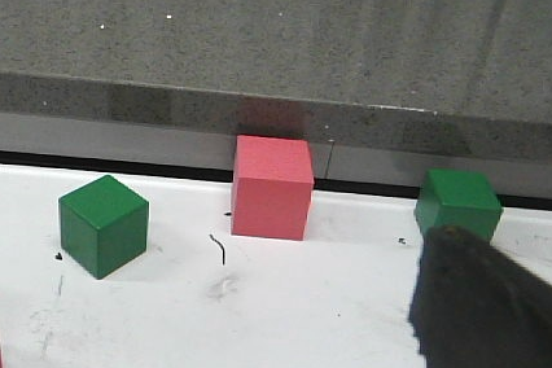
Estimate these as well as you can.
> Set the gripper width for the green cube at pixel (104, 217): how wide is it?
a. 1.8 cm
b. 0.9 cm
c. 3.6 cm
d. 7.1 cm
d
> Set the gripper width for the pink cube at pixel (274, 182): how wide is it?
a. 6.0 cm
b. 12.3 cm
a
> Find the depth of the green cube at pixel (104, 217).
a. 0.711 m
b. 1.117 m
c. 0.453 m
c
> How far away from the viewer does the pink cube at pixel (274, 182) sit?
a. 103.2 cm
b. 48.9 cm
b
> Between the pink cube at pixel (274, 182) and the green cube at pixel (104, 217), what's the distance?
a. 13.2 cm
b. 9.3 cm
a
